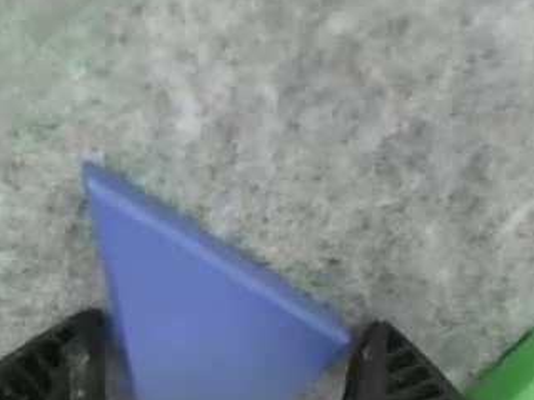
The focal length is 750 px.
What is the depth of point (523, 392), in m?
0.12
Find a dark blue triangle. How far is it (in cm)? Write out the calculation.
Location: (196, 329)
Edges: (123, 349), (318, 304)
Size in pixels = √((318 - 123)² + (349 - 304)²) = 200 px
True size ≈ 3.0 cm
Depth = focal length · true size / size in pixels = 750 · 3.0 / 200 = 11.2 cm
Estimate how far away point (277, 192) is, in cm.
10.9
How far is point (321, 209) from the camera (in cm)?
11.0
